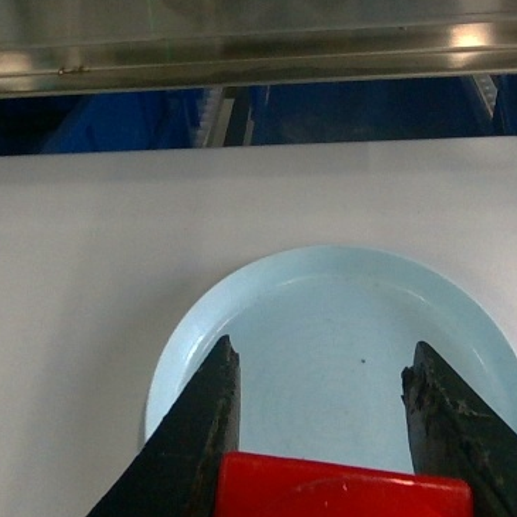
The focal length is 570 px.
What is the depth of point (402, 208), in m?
0.38
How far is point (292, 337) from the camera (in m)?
0.31
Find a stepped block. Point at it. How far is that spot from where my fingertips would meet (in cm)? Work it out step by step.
Where the fingertips would meet: at (317, 357), depth: about 10.1 cm
Stepped block: at (344, 516), depth: about 6.4 cm
Ahead = object depth - fingertip depth = 6.4 - 10.1 = -3.7 cm
Right of the fingertips: about 0.0 cm
Down from the fingertips: about 1.0 cm
Total distance = sqrt(ahead^2 + right^2 + down^2) = sqrt((-3.7)^2 + 0.0^2 + 1.0^2) = 3.8 cm
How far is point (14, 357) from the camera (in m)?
0.33
